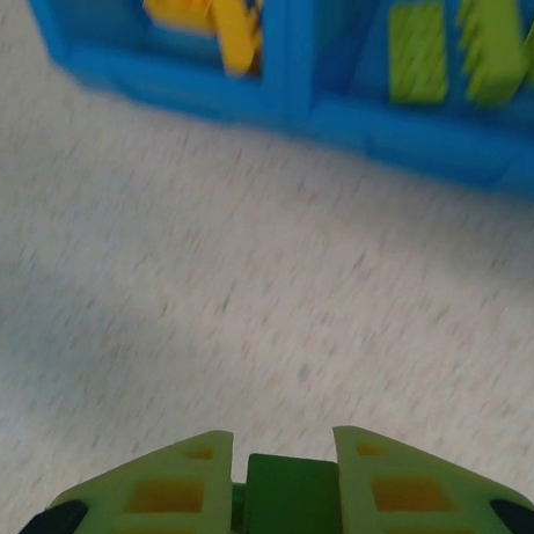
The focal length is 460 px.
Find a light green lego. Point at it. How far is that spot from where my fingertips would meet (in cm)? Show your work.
Where the fingertips would meet: at (286, 451), depth ≈ 9.3 cm
Light green lego: at (418, 64), depth ≈ 26.5 cm
Ahead = object depth - fingertip depth = 26.5 - 9.3 = 17.2 cm
Right of the fingertips ≈ 8.0 cm
Down from the fingertips ≈ -16.3 cm
Distance = √(ahead² + right² + down²) = √(17.2² + 8.0² + (-16.3)²) = 25.0 cm
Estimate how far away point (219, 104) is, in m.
0.251
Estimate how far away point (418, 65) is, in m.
0.265
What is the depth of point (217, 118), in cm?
27.5
